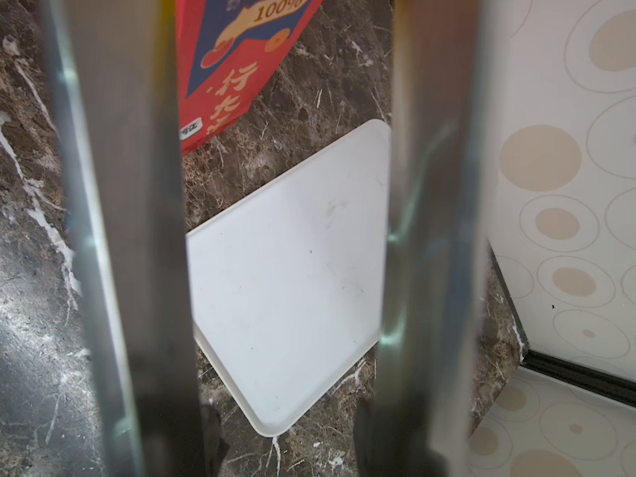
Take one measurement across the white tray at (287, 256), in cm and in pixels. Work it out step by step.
Actual size ~ 27.3 cm
Edge pixels: (263, 186), (366, 351)
Size in the image = sqrt((366 - 263)**2 + (351 - 186)**2) = 195 px
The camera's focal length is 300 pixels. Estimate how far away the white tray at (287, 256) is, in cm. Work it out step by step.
Distance = focal length * actual size / size in the image = 300 * 27.3 / 195 = 42.0 cm
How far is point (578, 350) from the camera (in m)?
0.58
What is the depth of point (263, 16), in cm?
16.9
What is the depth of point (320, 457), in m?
0.42
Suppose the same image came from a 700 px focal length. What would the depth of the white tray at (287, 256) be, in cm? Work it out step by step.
Distance = focal length * actual size / size in the image = 700 * 27.3 / 195 = 98.0 cm
